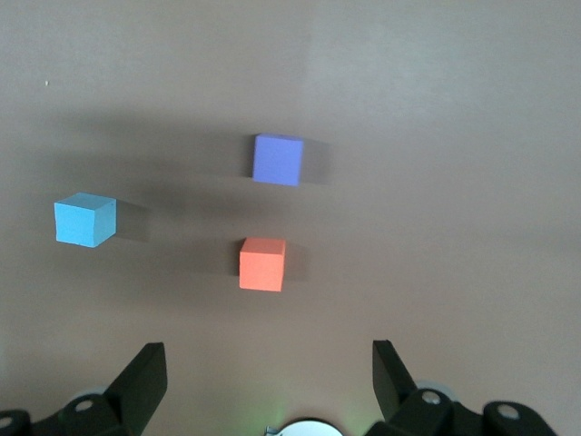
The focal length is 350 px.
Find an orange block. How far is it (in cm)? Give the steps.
Position in the image: (260, 254)
Edges: (260, 290), (263, 238)
Apparent size = sqrt((263 - 260)^2 + (290 - 238)^2) = 52 px
Physical size ≈ 8.0 cm
Distance = focal length * physical size / apparent size = 350 * 8.0 / 52 = 53.8 cm
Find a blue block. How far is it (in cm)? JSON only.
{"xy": [85, 217], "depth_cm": 50.3}
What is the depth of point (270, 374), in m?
0.653
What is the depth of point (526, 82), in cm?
46.7
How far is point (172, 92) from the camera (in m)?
0.500
